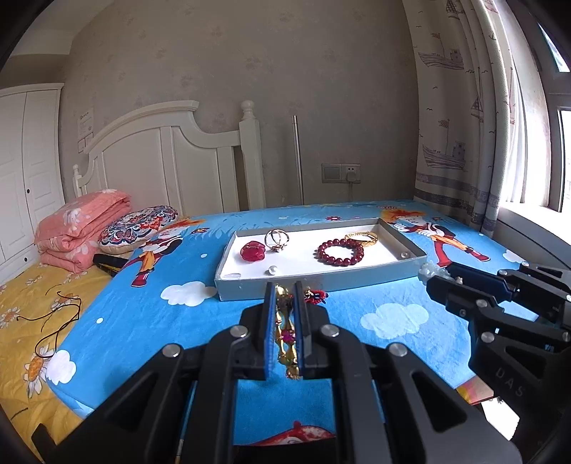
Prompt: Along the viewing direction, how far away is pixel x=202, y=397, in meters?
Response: 0.04 m.

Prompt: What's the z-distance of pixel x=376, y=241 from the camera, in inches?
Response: 15 in.

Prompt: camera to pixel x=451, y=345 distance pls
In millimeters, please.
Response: 155 mm.

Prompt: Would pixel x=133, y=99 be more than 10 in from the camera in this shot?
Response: Yes.

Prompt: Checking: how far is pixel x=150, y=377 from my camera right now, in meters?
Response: 0.05 m.

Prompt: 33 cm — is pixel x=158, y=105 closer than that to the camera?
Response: No.

